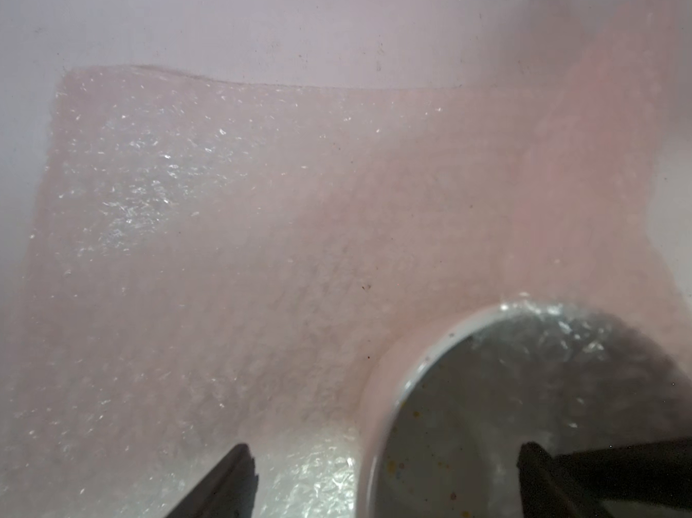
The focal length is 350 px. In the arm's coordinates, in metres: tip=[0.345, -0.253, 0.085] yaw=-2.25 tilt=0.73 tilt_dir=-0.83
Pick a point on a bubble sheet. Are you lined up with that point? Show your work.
Bubble sheet: at (260, 225)
Where the gripper would land if lowered vertically: (363, 423)
Gap right in the image ≈ -0.053 m
Gap up in the image ≈ 0.088 m
Image right, in the arm's axes = (cos(yaw), sin(yaw)) = (cos(-2.25), sin(-2.25)) = (-0.628, -0.778)
Image up, in the arm's axes = (-sin(yaw), cos(yaw)) = (0.778, -0.628)
Move = gap right * image right + gap up * image up = -0.053 * (-0.628, -0.778) + 0.088 * (0.778, -0.628) = (0.102, -0.014) m
Target = tip + move = (0.345, -0.253) + (0.102, -0.014) = (0.447, -0.267) m
Length of the move = sqrt(0.102^2 + (-0.014)^2) = 0.103 m
Lined up (within 0.02 m)? 0.103 >= 0.02, so no
